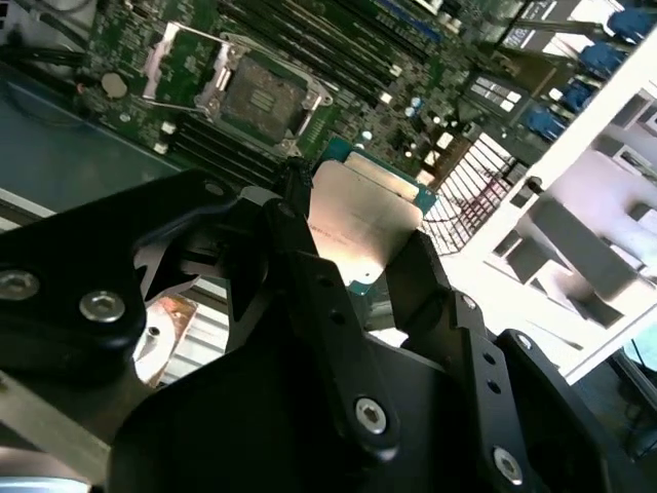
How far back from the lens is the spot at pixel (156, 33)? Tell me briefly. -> Around 13 inches.
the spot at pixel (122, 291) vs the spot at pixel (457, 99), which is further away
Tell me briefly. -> Looks like the spot at pixel (457, 99).
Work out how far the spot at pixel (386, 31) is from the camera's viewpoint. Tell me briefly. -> Approximately 13 inches.
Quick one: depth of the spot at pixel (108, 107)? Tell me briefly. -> Estimated at 14 inches.
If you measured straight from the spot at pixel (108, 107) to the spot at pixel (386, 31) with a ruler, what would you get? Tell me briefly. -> Straight line: 10 inches.
